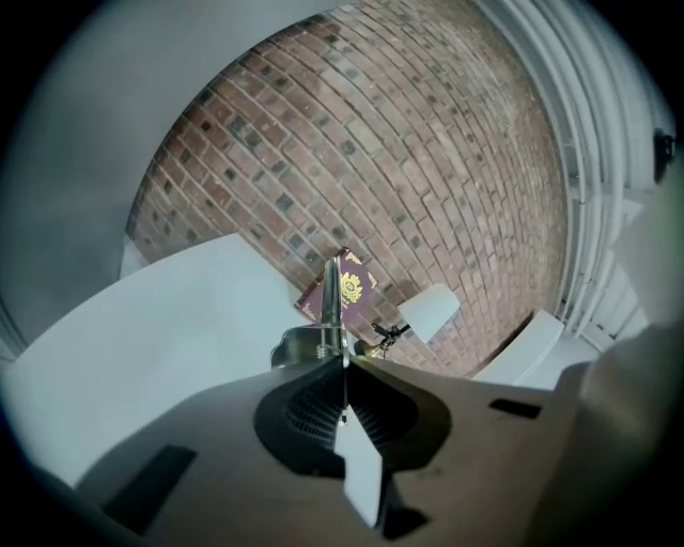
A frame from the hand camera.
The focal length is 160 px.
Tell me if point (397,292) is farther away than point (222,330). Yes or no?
yes
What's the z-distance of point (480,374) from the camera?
91.8 centimetres
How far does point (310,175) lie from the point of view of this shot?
39.8 centimetres
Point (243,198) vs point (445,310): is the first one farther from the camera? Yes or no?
no
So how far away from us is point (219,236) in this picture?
42.0 centimetres
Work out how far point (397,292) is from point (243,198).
59.6 centimetres
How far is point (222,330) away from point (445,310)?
57.0 centimetres
